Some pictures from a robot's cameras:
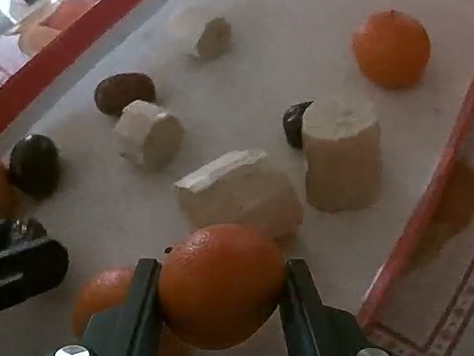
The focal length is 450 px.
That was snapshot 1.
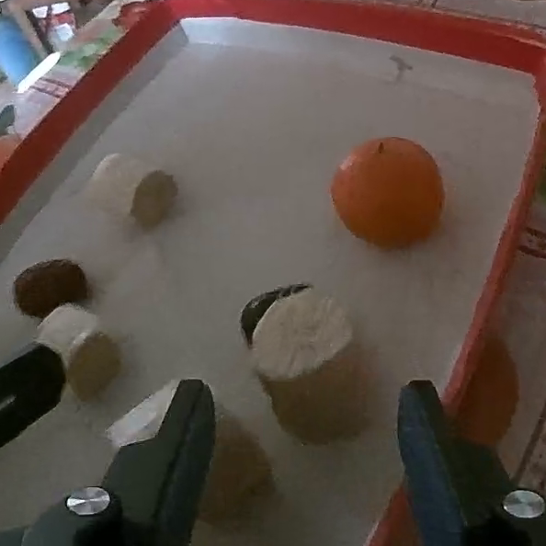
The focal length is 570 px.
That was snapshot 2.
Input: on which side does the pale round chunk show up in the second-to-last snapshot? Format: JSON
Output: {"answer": "right"}
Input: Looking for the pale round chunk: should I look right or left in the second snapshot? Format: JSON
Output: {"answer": "left"}
